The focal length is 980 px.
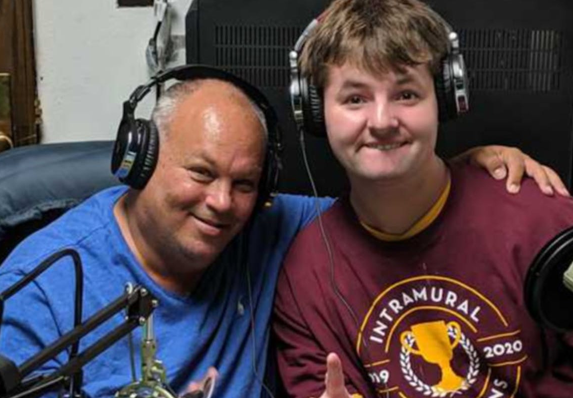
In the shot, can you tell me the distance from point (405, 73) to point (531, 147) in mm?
362

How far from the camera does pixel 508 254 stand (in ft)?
4.51

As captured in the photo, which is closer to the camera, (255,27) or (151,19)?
(255,27)

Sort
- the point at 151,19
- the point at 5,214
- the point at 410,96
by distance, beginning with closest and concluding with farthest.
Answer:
the point at 410,96 < the point at 5,214 < the point at 151,19

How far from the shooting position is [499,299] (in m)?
1.38

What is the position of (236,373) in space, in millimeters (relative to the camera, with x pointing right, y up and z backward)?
(-75, -261, -1465)

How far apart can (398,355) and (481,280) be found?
164 mm

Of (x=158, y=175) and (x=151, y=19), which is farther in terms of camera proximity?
(x=151, y=19)

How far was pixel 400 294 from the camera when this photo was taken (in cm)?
142

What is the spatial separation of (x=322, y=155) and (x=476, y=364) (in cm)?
45

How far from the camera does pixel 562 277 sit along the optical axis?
107cm

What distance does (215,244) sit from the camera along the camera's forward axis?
4.65 feet

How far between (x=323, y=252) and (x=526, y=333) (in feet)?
1.07

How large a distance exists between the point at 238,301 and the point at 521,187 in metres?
0.46

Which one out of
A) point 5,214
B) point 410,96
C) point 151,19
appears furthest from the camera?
point 151,19

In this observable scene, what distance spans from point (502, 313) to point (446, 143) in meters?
0.36

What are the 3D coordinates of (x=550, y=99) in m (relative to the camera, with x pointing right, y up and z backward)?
(0.43, 0.16, -1.57)

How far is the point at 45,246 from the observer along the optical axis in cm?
139

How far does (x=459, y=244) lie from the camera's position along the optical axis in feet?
4.61

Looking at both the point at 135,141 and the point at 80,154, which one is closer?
the point at 135,141

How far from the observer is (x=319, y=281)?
148 centimetres

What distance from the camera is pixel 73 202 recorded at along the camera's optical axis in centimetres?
162

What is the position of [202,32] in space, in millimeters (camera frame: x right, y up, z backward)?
(-136, 269, -1592)
